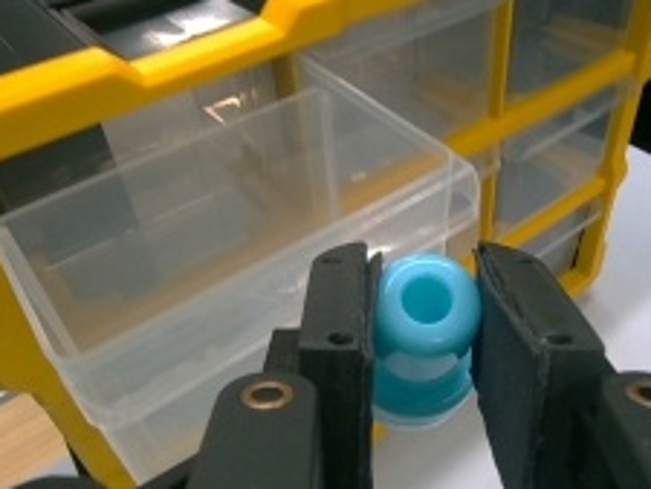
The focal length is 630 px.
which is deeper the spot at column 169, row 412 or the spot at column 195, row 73 It would be the spot at column 195, row 73.
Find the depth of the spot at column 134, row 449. It's about 16.5 centimeters away.
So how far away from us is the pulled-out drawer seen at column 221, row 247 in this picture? Looks like 23.0 centimeters.
